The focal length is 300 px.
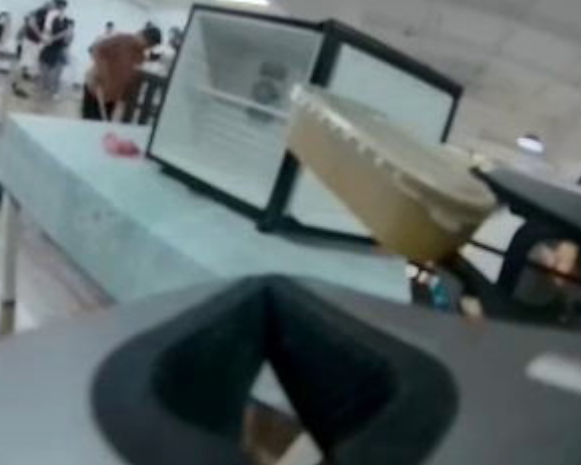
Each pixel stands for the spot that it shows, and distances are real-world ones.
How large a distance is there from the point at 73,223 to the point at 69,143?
0.884 ft

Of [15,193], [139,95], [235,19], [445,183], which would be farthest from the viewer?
[139,95]

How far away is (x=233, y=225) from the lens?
0.65m

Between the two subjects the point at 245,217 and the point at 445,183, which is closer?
the point at 445,183

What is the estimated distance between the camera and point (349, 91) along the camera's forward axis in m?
0.56

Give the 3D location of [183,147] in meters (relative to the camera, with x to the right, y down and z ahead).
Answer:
(-0.324, -0.244, 0.847)

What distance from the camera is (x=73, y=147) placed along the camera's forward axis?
2.189 feet

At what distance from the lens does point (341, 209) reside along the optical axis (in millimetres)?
680

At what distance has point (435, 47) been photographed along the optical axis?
3659mm

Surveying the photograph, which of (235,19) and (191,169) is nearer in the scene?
(235,19)

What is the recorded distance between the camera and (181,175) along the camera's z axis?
28.84 inches

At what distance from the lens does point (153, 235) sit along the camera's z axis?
1.662 feet

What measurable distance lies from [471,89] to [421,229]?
16.573 ft

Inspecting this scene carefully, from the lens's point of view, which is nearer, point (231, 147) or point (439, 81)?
point (439, 81)

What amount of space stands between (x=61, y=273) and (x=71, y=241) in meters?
0.87

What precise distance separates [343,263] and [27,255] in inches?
56.98

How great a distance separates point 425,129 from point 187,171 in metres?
0.59

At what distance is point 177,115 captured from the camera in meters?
0.75

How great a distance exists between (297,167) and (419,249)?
1.482 feet

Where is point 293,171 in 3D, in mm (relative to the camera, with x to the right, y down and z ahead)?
(7, -119, 594)

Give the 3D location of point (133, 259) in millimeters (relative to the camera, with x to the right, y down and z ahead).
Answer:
(-286, 63, 535)

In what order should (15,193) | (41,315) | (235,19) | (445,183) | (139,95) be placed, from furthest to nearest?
(139,95) > (41,315) > (15,193) > (235,19) > (445,183)

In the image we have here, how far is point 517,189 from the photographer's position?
0.15 metres
